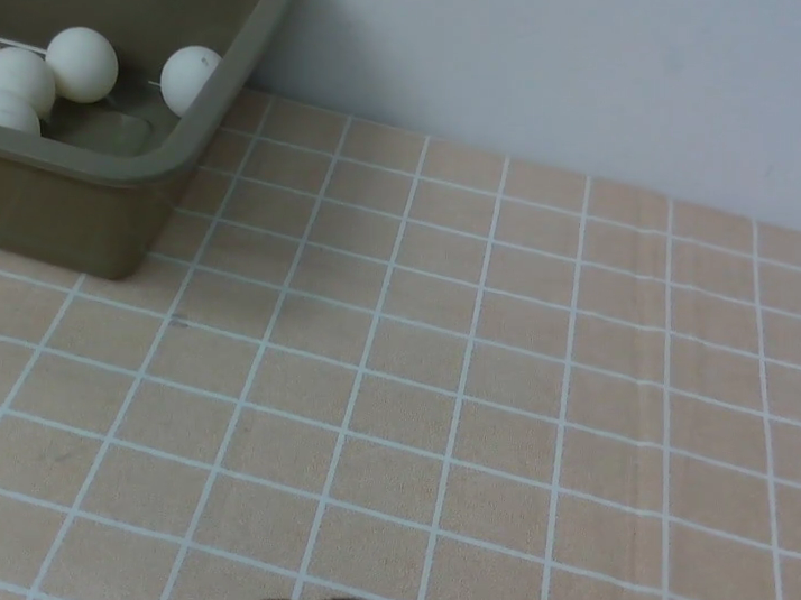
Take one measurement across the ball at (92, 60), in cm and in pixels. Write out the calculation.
True size ≈ 3.5 cm
Edges: (54, 74), (115, 53)
Apparent size = √((115 - 54)² + (74 - 53)²) = 65 px
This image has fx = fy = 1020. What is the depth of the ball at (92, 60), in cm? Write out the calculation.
Depth = focal length × true size / apparent size = 1020 × 3.5 / 65 = 54.9 cm
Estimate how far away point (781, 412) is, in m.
0.487
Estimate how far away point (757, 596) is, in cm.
41.8
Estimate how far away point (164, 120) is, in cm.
58.2
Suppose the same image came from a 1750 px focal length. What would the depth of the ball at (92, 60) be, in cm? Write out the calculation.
Depth = focal length × true size / apparent size = 1750 × 3.5 / 65 = 94.2 cm
